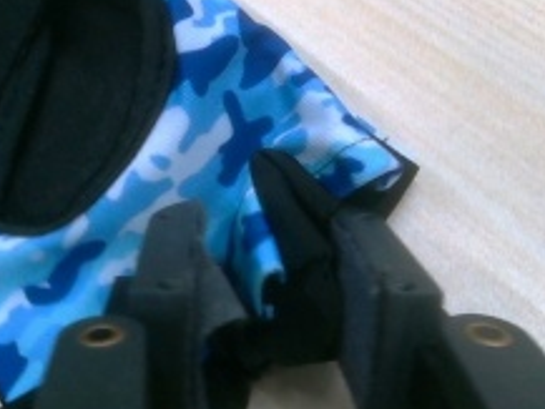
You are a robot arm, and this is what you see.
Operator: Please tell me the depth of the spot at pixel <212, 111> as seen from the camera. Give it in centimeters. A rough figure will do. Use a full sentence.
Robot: The depth of the spot at pixel <212, 111> is 10 cm.
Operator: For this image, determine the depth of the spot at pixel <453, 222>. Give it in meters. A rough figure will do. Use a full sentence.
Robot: The range from the camera to the spot at pixel <453, 222> is 0.12 m.
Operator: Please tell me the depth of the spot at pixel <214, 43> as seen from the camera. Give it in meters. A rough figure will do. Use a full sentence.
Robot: Measured from the camera, the spot at pixel <214, 43> is 0.12 m away.
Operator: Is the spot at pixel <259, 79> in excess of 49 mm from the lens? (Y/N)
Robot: Y
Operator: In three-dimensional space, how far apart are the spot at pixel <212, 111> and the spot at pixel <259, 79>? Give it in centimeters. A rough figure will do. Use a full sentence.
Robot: As the crow flies, the spot at pixel <212, 111> to the spot at pixel <259, 79> is 1 cm.
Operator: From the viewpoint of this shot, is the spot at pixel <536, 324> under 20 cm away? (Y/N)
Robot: Y
